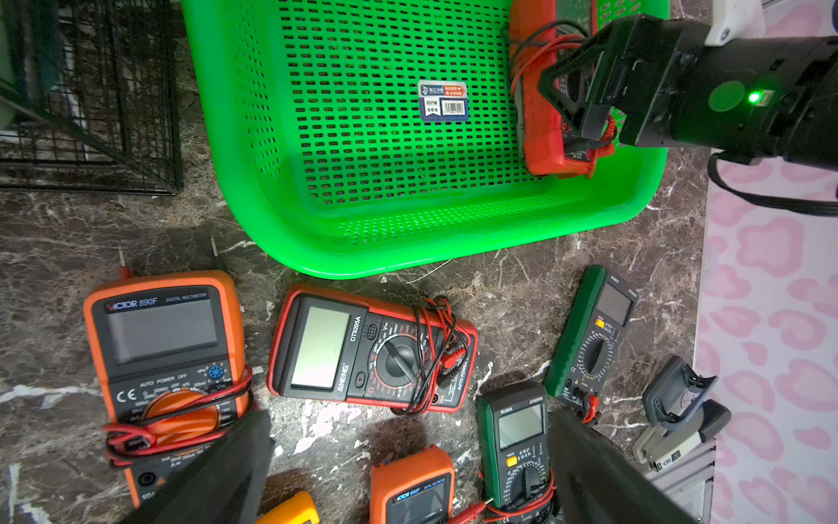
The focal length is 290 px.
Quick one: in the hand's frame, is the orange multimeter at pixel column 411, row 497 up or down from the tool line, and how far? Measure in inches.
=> 8.3in down
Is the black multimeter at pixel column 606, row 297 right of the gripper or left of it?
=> right
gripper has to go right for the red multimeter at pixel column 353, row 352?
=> no
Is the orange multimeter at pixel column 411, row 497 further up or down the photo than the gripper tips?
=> down
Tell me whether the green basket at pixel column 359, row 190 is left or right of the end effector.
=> left
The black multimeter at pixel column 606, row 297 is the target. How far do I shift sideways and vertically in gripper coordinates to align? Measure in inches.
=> 9.9in right and 4.7in down
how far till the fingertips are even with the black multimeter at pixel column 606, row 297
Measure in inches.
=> 9.9in
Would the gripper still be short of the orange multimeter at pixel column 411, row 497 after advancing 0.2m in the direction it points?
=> no
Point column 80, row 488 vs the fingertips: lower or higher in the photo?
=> lower
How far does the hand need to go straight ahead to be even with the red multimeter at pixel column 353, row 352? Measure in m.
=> 0.127m
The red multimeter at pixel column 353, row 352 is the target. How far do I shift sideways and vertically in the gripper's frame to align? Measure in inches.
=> 1.9in left and 3.5in down
